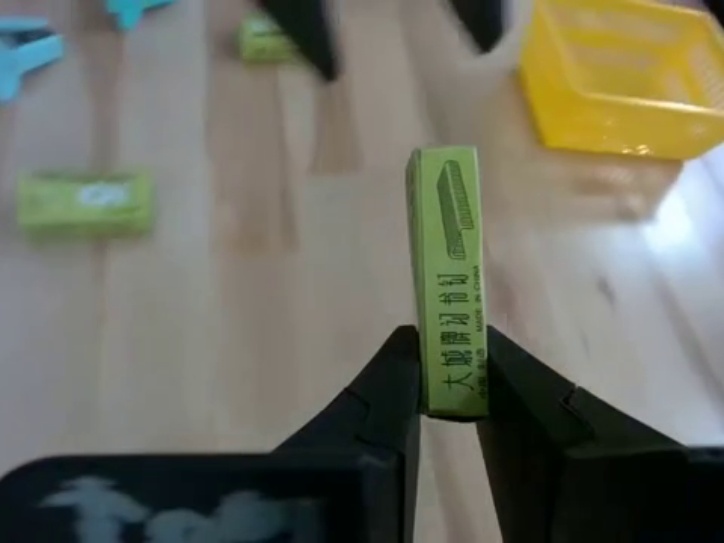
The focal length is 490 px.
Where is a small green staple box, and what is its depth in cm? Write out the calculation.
Pixel: (445, 272)
Edges: (441, 147), (454, 419)
Span in the image = √((454 - 441)² + (419 - 147)²) = 272 px
Physical span ≈ 5.1 cm
Distance from the camera = focal length × physical span / span in the image = 490 × 5.1 / 272 = 9.2 cm
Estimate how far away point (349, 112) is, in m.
0.305
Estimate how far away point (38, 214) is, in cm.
21.0
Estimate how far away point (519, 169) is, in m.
0.318
